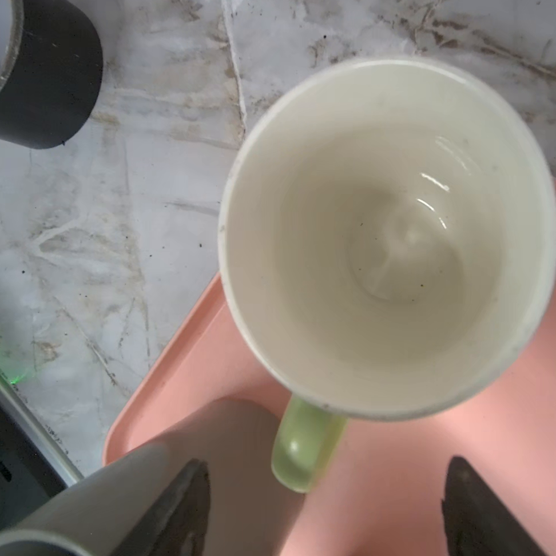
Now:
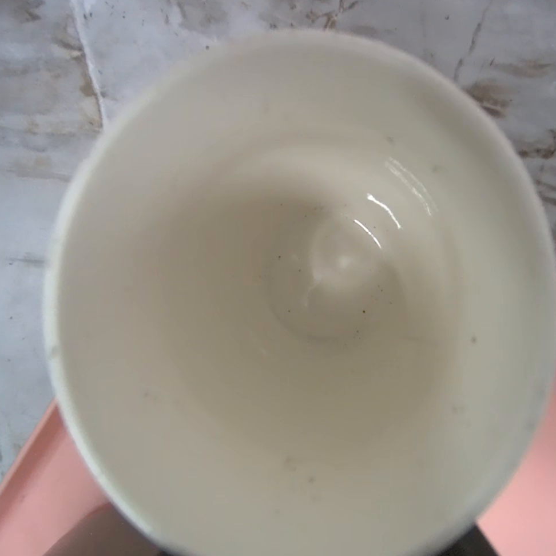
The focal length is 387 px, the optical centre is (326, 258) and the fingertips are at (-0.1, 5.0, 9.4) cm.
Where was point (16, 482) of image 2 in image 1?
[162, 368]
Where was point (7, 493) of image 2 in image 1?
[155, 375]
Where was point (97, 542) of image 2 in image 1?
[212, 420]
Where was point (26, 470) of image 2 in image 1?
[169, 361]
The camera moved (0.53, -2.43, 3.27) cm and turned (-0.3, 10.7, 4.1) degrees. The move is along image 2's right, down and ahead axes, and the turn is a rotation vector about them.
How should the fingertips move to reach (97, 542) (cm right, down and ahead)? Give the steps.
Match in image 1: (212, 420)
Lens distortion: small
Corrected for the turn = (212, 420) rotated by (0.3, -10.7, -4.1) degrees = (141, 441)
Shift in y = 441 - 542 = -101 px
Pixels from centre = 441 - 258 = 183 px
Depth = (focal length * move down - pixels from centre * move ahead) / shift = (387 * (-2.43) - 183 * 3.27) / (-101) = (-940.41 - 598.41) / (-101) = -1538.82 / (-101) = 15.2 cm
Right of the camera ≈ -9.0 cm
Down from the camera ≈ 10.5 cm
From the fingertips = (right, down, depth) - fingertips = (-9.0, 10.5, 15.2) - (-0.1, 5.0, 9.4) = (-8.9, 5.5, 5.8) cm
Between the fingers? no
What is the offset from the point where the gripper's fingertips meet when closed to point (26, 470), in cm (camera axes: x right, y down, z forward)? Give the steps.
Match in image 1: (169, 361)
Lens distortion: small
Corrected for the turn = (169, 361) rotated by (0.3, -10.7, -4.1) degrees = (86, 384)
Shift in y = 384 - 470 = -86 px
Pixels from centre = 384 - 258 = 126 px
Depth = (focal length * move down - pixels from centre * move ahead) / shift = (387 * (-2.43) - 126 * 3.27) / (-86) = (-940.41 - 412.02) / (-86) = -1352.43 / (-86) = 15.7 cm
Right of the camera ≈ -12.2 cm
Down from the camera ≈ 8.1 cm
From the fingertips = (right, down, depth) - fingertips = (-12.2, 8.1, 15.7) - (-0.1, 5.0, 9.4) = (-12.1, 3.1, 6.3) cm
Between the fingers? no
